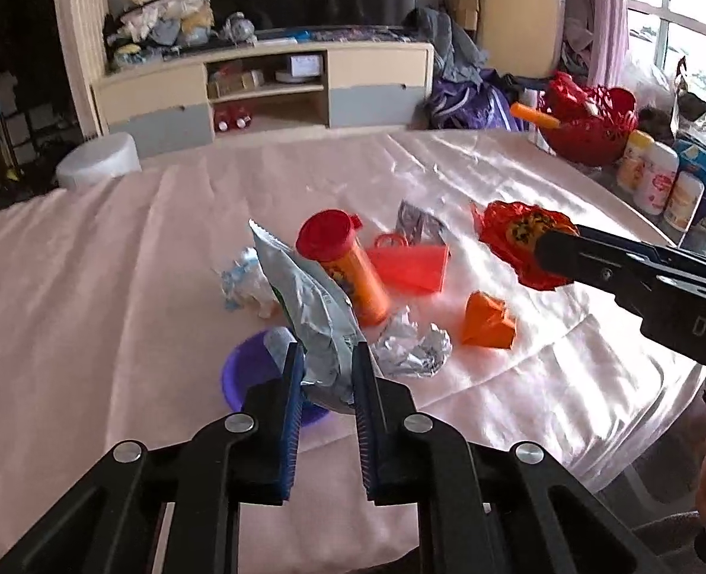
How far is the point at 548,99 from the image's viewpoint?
0.52 meters

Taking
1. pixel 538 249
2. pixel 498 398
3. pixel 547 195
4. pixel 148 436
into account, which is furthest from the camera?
pixel 547 195

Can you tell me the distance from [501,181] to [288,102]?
134.9 cm

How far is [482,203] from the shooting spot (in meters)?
0.39

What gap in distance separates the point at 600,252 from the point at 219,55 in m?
1.50

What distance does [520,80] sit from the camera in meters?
1.42

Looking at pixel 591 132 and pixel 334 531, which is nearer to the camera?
pixel 334 531

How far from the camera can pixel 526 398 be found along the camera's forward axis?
0.689 ft

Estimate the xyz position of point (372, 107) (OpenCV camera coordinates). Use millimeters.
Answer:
(92, -760, 1426)

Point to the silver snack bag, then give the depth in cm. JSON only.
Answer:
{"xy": [315, 311], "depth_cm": 14.9}

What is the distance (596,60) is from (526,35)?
0.38m

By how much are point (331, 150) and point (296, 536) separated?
0.47 m

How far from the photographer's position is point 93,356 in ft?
0.71

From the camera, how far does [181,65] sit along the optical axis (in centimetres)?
110.7

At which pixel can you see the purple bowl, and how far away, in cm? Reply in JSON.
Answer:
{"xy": [243, 376], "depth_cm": 21.4}

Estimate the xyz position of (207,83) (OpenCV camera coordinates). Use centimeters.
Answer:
(-57.0, -80.2, 120.7)

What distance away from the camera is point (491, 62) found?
4.887ft

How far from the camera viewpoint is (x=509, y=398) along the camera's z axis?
211 mm

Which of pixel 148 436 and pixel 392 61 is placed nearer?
pixel 148 436
